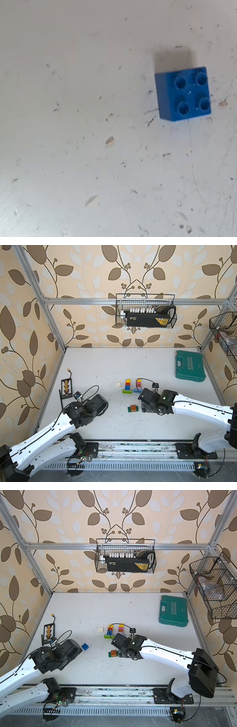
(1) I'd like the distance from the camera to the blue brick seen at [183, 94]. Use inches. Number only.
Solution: 8.5
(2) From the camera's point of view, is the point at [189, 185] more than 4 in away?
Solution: Yes.
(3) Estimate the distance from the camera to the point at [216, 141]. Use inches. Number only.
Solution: 9.8
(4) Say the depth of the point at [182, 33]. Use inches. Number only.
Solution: 9.1
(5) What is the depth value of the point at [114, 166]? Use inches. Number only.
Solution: 8.9
